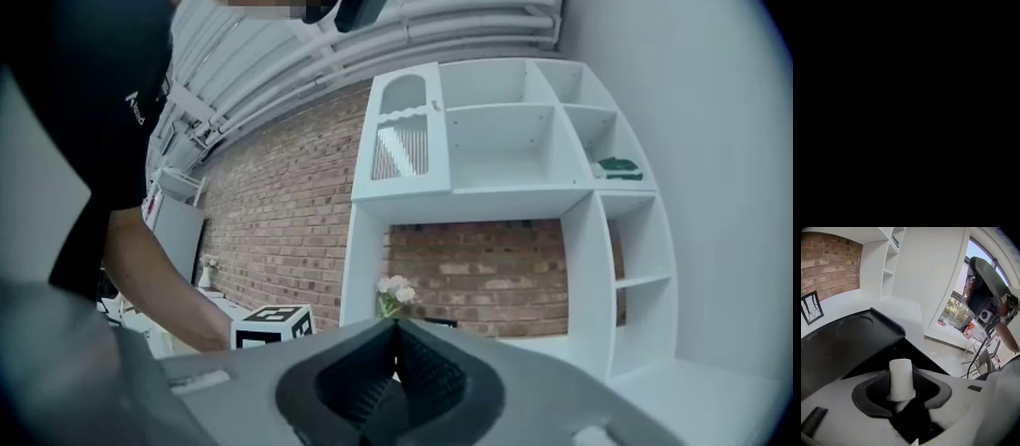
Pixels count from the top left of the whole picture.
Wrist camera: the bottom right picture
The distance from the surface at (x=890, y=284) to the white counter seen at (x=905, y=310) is 536 mm.
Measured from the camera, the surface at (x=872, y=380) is 60 mm away.
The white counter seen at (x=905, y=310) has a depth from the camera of 426 mm.
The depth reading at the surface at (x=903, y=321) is 312 mm.
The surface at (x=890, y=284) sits 638 mm from the camera.
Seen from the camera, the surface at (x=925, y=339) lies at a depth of 1384 mm.
